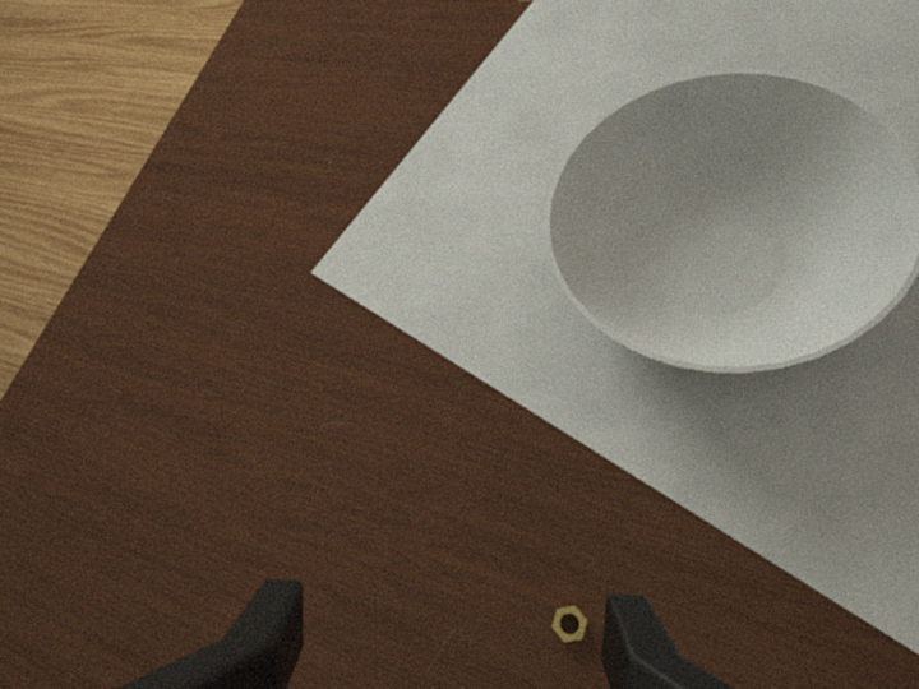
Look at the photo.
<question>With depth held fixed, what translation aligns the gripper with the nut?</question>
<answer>Right by 5.1 centimetres, down by 11.1 centimetres.</answer>
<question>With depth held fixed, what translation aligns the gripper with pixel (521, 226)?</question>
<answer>Right by 4.0 centimetres, up by 9.2 centimetres.</answer>
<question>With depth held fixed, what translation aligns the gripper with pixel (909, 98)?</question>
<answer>Right by 28.1 centimetres, up by 17.1 centimetres.</answer>
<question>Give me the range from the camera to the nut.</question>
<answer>Approximately 34.0 centimetres.</answer>
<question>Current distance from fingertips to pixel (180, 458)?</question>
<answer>Approximately 35.0 centimetres.</answer>
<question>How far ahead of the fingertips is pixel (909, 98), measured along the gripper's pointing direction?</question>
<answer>Approximately 29.9 centimetres.</answer>
